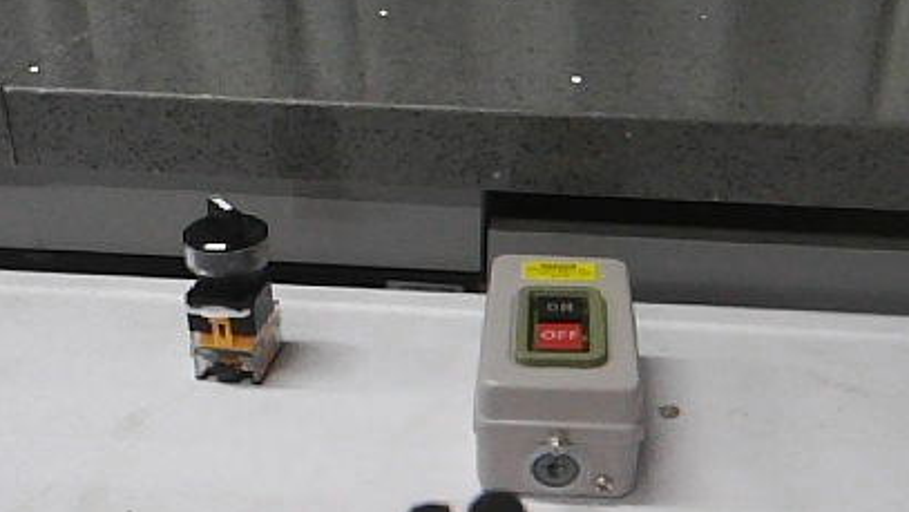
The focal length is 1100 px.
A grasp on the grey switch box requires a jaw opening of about 5.6 cm.
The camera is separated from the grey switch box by 38.1 cm.
